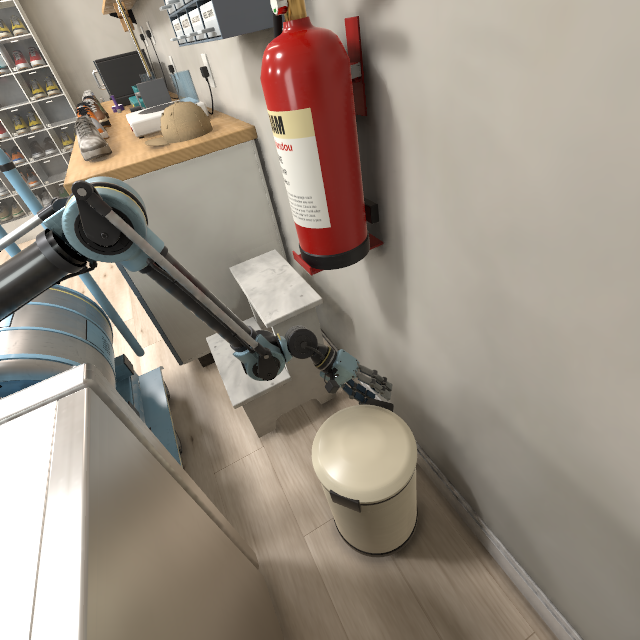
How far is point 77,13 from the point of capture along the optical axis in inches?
120.35

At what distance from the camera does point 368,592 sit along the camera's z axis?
0.946m

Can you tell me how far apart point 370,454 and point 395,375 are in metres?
0.299

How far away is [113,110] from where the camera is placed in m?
2.246

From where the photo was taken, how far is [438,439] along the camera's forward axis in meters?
0.978

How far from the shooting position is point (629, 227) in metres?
0.352

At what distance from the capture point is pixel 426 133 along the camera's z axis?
540 mm

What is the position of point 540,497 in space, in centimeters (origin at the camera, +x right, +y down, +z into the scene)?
(40.7, 32.8, 67.2)

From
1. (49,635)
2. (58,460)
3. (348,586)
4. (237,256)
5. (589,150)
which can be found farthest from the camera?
(237,256)

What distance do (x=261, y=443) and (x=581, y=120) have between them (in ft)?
4.164

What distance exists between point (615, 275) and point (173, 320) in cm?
142.5

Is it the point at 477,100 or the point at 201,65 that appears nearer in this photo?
the point at 477,100

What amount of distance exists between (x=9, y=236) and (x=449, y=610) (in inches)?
48.79

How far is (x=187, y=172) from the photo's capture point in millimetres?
1221

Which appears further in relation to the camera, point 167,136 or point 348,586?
point 167,136

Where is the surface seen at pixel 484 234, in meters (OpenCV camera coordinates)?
(0.236, -0.123, 0.522)

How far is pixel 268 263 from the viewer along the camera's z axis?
132.0 centimetres

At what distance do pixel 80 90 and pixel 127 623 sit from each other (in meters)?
4.310

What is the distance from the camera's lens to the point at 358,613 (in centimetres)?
91.8

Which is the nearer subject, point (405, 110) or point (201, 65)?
point (405, 110)

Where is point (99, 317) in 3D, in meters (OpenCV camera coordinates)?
(-0.750, -0.009, 1.237)

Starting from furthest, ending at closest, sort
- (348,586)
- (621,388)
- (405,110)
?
(348,586) → (405,110) → (621,388)

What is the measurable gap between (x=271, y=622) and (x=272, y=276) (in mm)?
939
